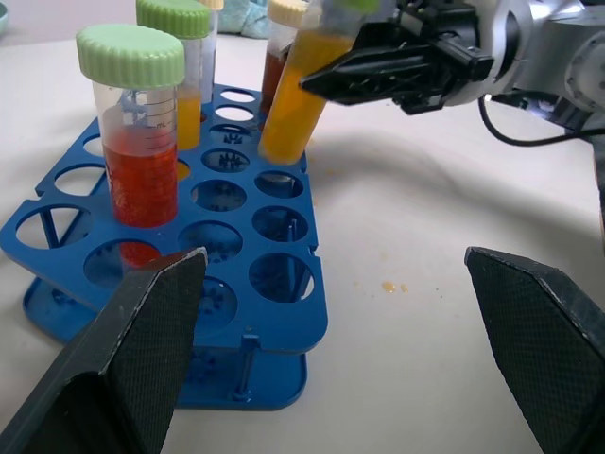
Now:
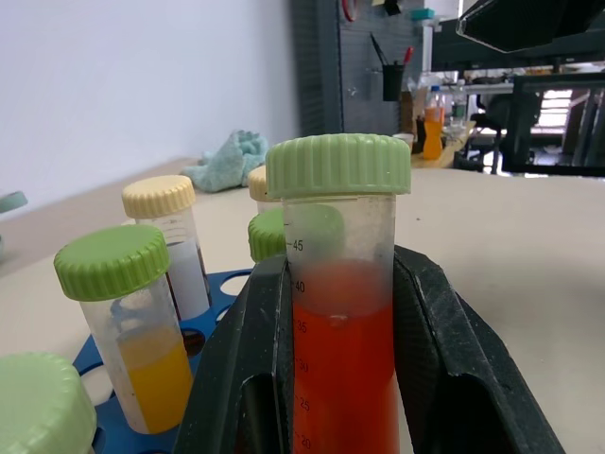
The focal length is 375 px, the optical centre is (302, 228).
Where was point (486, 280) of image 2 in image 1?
[419, 157]
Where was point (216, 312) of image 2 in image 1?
[214, 106]
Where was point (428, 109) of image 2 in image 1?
hidden
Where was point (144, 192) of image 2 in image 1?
out of view
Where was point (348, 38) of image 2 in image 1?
out of view
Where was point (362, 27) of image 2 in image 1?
out of view
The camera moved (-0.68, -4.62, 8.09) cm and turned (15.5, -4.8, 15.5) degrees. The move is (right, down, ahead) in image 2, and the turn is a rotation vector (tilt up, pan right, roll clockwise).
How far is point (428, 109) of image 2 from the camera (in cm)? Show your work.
In image 1: hidden, so can't triangulate
Depth by eye ≈ 114.7 cm
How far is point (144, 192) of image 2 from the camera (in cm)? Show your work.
In image 1: out of view, so can't triangulate
Depth by eye ≈ 17.9 cm
